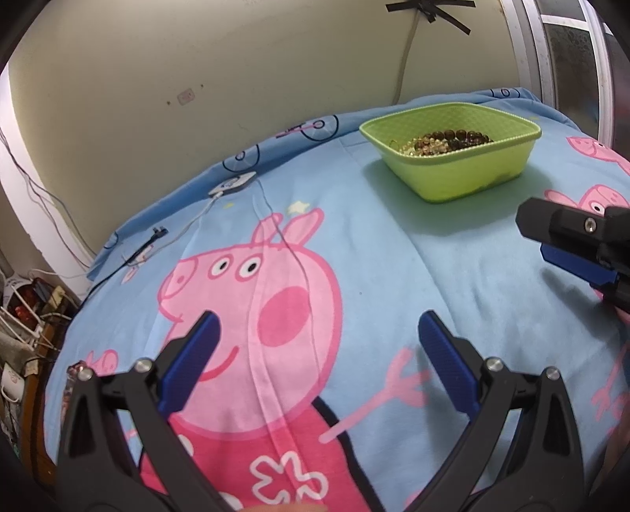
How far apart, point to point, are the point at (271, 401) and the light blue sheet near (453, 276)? Roughly 13.6 centimetres
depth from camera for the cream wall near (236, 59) Roughly 31.7 centimetres
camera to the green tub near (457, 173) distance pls Roughly 16.3 centimetres
